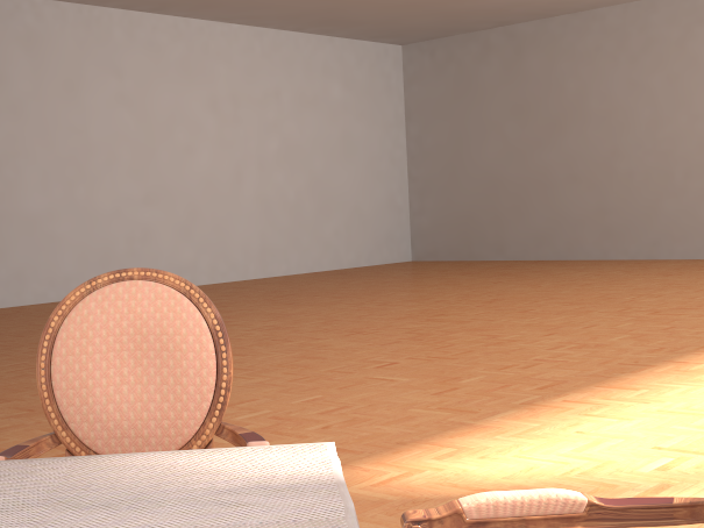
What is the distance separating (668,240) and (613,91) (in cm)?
250

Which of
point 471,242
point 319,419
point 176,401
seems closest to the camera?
point 176,401

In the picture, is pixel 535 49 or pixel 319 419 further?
pixel 535 49

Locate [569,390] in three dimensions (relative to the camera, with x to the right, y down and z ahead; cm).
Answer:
(116, 68, 560)

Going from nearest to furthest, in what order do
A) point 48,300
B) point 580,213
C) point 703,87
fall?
point 48,300 < point 703,87 < point 580,213

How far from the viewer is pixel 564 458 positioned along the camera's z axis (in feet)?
13.5

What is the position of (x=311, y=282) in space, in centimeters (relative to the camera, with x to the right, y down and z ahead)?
(-60, 26, 1499)

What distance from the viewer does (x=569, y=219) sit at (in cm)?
1720

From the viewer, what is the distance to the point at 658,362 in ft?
21.0

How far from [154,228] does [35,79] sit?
2.73 meters

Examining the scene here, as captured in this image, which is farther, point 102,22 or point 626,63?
point 626,63

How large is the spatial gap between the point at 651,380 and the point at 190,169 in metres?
10.5

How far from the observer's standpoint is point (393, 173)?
18991 mm

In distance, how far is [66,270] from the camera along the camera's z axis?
13646 millimetres

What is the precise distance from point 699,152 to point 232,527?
1564 cm

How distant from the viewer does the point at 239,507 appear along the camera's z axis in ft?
4.03

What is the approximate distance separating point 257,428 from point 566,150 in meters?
13.1

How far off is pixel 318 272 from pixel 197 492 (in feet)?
52.1

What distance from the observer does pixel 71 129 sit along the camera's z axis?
1370 cm

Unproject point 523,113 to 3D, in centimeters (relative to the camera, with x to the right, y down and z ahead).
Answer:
(288, -255, 1762)

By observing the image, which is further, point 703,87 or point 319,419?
point 703,87

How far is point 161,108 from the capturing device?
14.9m

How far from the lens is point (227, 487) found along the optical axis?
4.33 ft
